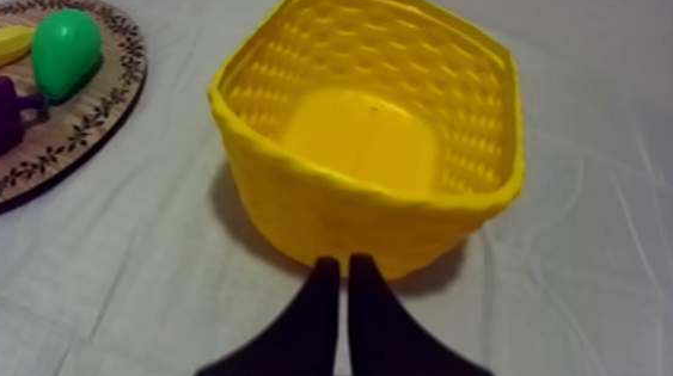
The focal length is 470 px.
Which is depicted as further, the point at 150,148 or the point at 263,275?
the point at 150,148

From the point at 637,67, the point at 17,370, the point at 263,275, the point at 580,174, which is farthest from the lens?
the point at 637,67

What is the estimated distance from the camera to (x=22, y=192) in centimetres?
26.7

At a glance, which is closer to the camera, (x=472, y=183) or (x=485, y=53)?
(x=472, y=183)

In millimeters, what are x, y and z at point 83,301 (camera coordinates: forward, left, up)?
(244, 153, -68)

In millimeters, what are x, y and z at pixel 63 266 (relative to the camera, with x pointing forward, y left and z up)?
(254, 172, -49)

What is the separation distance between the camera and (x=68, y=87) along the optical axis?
33.3cm

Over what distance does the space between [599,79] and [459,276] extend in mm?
446

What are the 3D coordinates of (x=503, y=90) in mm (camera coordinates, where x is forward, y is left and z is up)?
(331, -126, 74)

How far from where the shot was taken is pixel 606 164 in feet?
1.473

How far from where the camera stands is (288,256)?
0.298m

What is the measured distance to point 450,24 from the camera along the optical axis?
353 millimetres

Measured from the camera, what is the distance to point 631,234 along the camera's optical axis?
0.388 metres

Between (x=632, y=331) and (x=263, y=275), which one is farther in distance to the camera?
(x=632, y=331)

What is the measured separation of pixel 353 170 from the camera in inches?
13.97

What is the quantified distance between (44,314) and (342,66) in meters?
0.305

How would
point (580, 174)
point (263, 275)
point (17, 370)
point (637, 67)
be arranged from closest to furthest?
point (17, 370), point (263, 275), point (580, 174), point (637, 67)

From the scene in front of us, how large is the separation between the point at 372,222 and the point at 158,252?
5.63 inches

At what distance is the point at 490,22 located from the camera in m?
0.578

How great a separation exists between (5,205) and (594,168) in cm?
53.7

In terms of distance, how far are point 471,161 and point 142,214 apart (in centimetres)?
23.4

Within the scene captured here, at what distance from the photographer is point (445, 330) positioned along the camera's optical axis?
0.944ft

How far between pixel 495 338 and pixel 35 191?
33.7 cm
